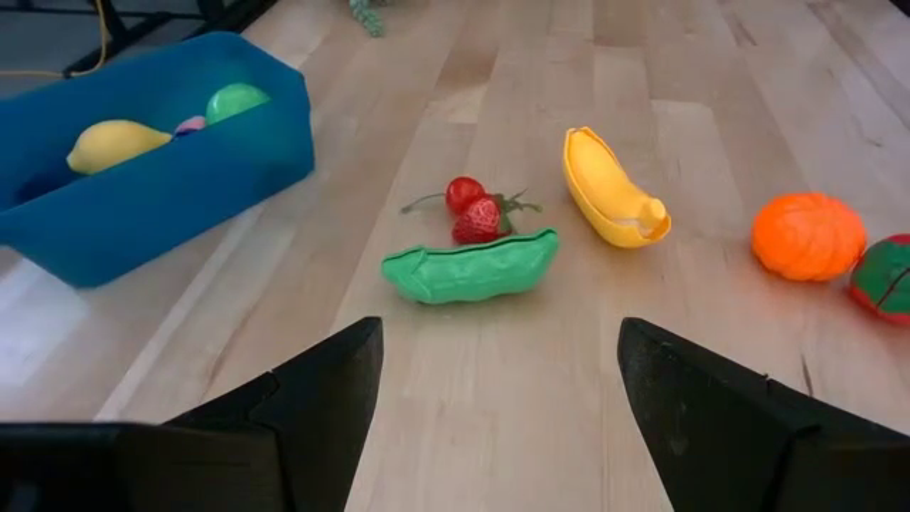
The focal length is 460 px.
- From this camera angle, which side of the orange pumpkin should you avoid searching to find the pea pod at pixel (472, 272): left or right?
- right
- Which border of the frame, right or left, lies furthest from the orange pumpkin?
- left
